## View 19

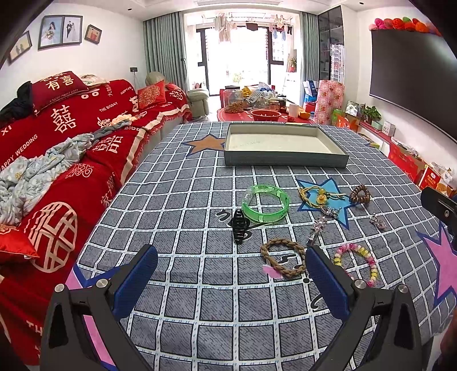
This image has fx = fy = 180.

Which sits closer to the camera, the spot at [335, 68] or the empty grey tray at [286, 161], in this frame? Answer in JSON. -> {"answer": "empty grey tray at [286, 161]"}
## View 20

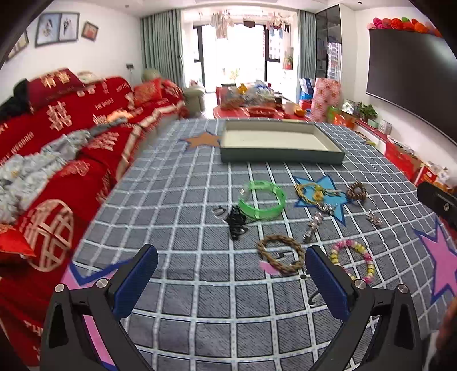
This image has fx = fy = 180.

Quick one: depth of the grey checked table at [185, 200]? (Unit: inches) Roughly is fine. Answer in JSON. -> {"answer_in": 11}
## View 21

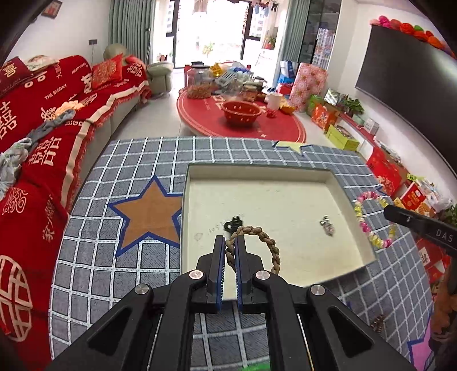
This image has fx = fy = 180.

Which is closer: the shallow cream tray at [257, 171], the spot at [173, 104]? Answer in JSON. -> {"answer": "shallow cream tray at [257, 171]"}
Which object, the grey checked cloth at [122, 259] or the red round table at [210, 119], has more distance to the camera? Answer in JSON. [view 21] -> {"answer": "red round table"}
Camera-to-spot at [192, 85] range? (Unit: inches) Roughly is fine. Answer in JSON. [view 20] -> {"answer_in": 152}
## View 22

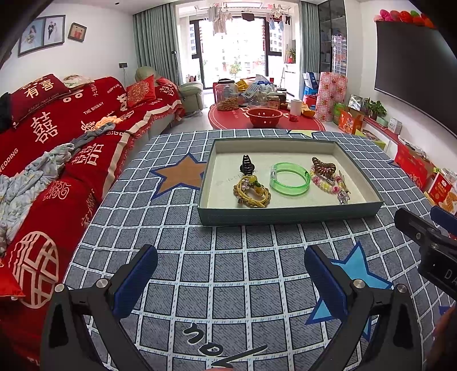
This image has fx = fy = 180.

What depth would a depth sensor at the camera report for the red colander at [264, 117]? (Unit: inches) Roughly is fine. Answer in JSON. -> {"answer_in": 29}
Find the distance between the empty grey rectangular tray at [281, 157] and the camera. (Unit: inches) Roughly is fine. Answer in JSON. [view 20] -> {"answer_in": 14}
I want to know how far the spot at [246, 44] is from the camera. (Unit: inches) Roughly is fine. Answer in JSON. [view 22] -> {"answer_in": 124}
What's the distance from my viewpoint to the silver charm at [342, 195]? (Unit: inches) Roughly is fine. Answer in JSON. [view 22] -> {"answer_in": 10}
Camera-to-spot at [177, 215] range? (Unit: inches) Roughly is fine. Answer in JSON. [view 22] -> {"answer_in": 10}
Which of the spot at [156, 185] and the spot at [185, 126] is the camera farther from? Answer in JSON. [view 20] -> {"answer": "spot at [185, 126]"}
